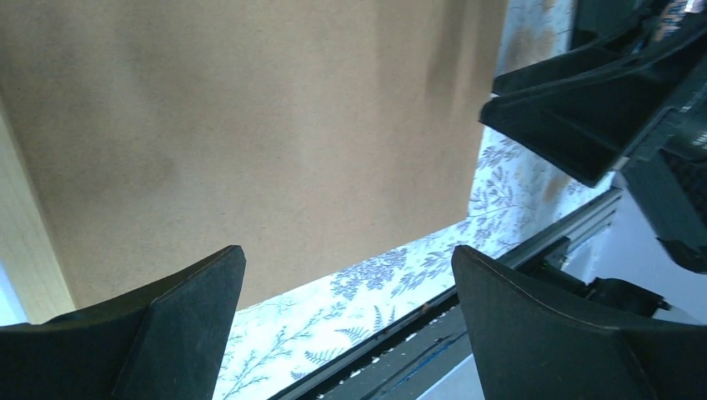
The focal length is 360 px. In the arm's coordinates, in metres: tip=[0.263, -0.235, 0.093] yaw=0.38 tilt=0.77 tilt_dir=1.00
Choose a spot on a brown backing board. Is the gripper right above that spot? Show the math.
Brown backing board: pixel (258, 125)
Spot straight below the gripper: (264, 187)
Offset right in the image: about 0.001 m
Offset up in the image: about 0.036 m
Image right, in the arm's axes = (cos(yaw), sin(yaw)) = (cos(0.38), sin(0.38)) = (0.929, 0.371)
Image up, in the arm's axes = (-sin(yaw), cos(yaw)) = (-0.371, 0.929)
Move = offset right * image right + offset up * image up = 0.001 * (0.929, 0.371) + 0.036 * (-0.371, 0.929) = (-0.012, 0.034) m
Target = tip + move = (0.263, -0.235) + (-0.012, 0.034) = (0.251, -0.201) m
Length of the move = sqrt((-0.012)^2 + 0.034^2) = 0.036 m
Lined up (within 0.02 m)? 0.036 >= 0.02, so no
